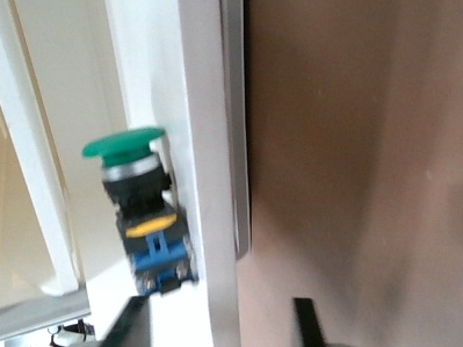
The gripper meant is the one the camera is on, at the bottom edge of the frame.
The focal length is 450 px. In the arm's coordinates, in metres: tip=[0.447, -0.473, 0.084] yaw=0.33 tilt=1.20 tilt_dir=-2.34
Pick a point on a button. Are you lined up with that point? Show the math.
Button: pixel (140, 214)
Spot straight below the gripper: (412, 265)
Error right in the image ~ -0.070 m
Error up in the image ~ 0.012 m
Image right, in the arm's axes = (cos(yaw), sin(yaw)) = (cos(0.33), sin(0.33)) = (0.946, 0.324)
Image up, in the arm's axes = (-sin(yaw), cos(yaw)) = (-0.324, 0.946)
Move = error right * image right + error up * image up = -0.070 * (0.946, 0.324) + 0.012 * (-0.324, 0.946) = (-0.070, -0.011) m
Target = tip + move = (0.447, -0.473) + (-0.070, -0.011) = (0.377, -0.484) m
Distance to move = sqrt((-0.070)**2 + (-0.011)**2) = 0.071 m
Lined up (within 0.02 m)? 0.071 >= 0.02, so no
